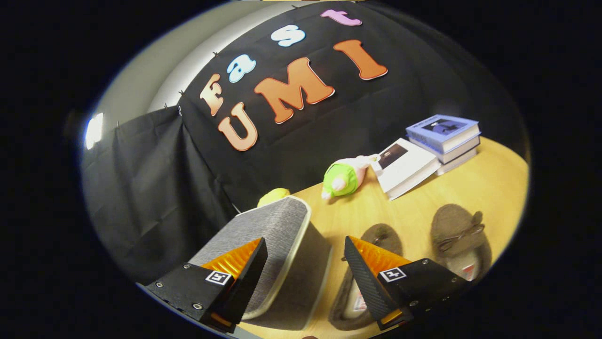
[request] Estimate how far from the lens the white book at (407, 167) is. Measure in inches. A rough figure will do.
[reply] Roughly 13 inches.
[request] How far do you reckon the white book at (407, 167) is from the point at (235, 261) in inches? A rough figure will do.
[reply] 16 inches or so.
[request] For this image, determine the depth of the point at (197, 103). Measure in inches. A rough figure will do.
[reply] Around 34 inches.
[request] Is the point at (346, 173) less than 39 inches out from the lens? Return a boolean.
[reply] True
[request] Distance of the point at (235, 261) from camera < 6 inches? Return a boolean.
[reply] True
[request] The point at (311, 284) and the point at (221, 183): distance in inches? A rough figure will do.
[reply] Straight line: 45 inches.
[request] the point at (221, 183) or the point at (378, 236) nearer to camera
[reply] The point at (378, 236) is nearer the lens.
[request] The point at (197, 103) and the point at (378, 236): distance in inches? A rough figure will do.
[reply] roughly 55 inches
